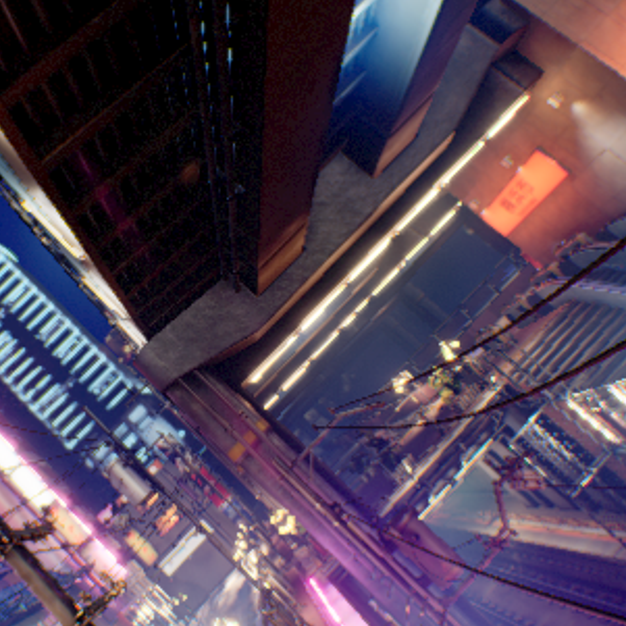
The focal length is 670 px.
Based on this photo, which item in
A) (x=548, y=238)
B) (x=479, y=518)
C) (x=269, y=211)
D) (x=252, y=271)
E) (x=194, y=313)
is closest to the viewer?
(x=269, y=211)

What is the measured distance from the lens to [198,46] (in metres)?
10.0

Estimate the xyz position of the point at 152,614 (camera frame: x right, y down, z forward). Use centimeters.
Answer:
(-1212, 2257, 4738)

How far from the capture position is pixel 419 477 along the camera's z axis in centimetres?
2487

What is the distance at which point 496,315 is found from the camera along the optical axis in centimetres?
4240

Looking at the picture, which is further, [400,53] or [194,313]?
[194,313]

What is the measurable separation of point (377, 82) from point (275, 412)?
138ft

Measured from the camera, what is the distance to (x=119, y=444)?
72.5 ft

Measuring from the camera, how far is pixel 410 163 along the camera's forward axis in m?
22.8

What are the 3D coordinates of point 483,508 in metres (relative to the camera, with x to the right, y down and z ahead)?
(8.98, 10.92, 38.80)

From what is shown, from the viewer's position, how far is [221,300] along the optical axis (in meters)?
21.0

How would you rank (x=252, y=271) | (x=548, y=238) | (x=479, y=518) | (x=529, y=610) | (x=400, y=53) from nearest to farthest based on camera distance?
(x=400, y=53)
(x=252, y=271)
(x=529, y=610)
(x=548, y=238)
(x=479, y=518)

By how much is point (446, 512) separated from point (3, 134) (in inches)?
1611

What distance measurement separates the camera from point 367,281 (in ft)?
125

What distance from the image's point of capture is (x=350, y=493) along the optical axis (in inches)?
837

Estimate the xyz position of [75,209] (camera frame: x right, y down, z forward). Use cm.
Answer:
(-421, -182, 1121)

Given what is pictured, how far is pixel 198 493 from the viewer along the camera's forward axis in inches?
1449

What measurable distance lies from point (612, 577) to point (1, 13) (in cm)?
2539

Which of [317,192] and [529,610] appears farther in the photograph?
[529,610]

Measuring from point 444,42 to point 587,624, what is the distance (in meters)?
19.3

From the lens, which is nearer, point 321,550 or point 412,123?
point 412,123

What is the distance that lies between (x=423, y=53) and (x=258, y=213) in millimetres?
5555

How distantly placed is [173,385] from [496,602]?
19.3 m
